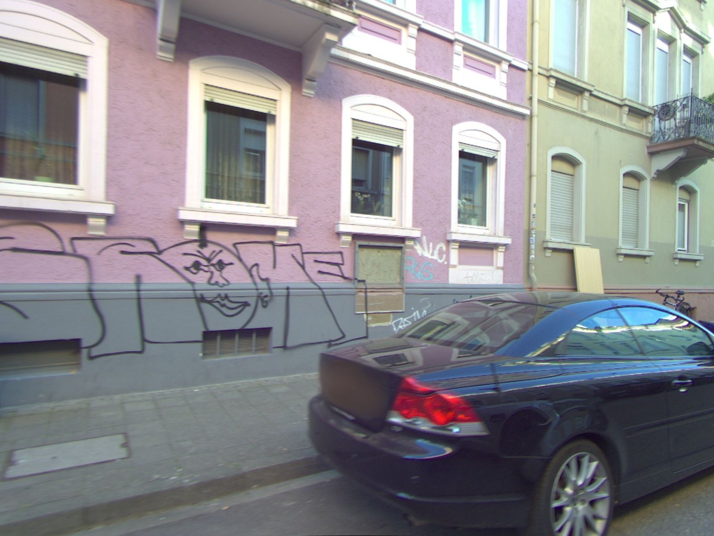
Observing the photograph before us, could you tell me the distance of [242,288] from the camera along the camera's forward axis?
554cm

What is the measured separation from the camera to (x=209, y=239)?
5386 millimetres

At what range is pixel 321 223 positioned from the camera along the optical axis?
6183 mm

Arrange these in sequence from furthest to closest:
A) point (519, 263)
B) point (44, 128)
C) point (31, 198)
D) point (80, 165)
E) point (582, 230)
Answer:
1. point (582, 230)
2. point (519, 263)
3. point (44, 128)
4. point (80, 165)
5. point (31, 198)

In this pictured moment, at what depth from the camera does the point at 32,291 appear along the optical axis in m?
4.43

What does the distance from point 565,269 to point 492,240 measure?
90.9 inches

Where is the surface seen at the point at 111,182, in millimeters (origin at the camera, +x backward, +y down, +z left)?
(-4846, -904, 2693)

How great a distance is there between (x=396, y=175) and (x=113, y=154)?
3.97 m

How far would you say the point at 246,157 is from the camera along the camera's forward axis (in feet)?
20.9

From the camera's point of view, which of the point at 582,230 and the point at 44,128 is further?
the point at 582,230

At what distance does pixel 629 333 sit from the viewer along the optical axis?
3011mm

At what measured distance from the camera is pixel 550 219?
9.09 meters

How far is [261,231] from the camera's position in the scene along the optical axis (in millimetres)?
5730

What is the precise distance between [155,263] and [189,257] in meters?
0.38

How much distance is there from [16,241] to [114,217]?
2.98 ft

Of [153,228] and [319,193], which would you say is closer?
[153,228]

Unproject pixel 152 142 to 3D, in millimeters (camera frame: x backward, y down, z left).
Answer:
(-5059, -1383, 2346)

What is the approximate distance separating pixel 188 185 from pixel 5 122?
203cm

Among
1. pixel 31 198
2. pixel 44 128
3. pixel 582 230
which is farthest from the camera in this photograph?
pixel 582 230

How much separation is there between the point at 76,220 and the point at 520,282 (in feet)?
23.5

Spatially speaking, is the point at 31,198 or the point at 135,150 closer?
the point at 31,198

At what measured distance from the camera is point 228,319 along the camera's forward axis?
543 cm

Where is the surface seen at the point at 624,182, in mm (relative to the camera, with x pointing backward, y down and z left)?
(-10516, -1984, -6430)
